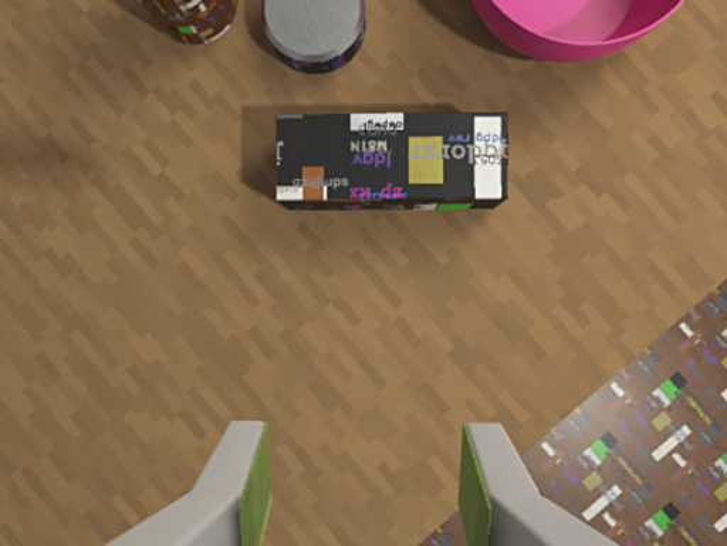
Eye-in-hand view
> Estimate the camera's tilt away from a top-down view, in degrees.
2°.
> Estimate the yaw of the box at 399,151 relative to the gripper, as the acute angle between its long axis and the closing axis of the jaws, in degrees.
0°.
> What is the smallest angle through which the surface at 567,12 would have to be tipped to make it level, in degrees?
0°.
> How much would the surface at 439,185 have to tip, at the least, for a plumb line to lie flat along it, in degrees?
90°.
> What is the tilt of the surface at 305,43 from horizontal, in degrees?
0°.
